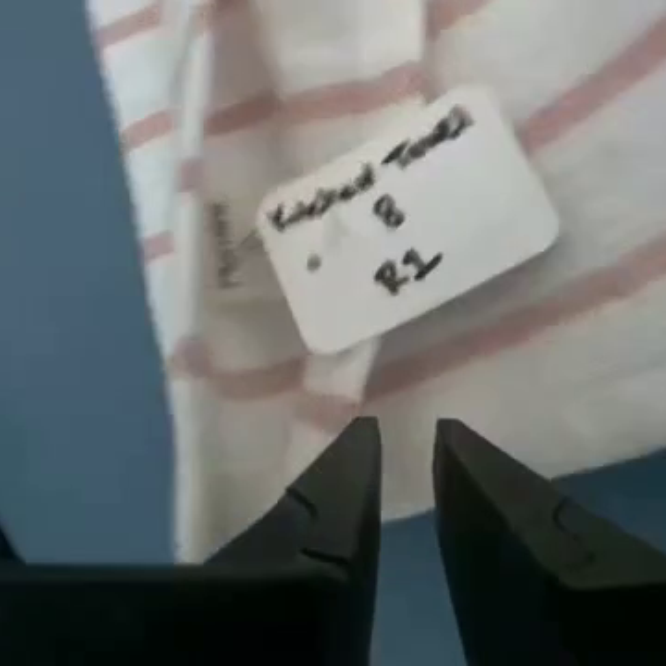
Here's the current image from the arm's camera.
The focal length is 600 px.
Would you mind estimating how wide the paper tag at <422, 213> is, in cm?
3.7 cm

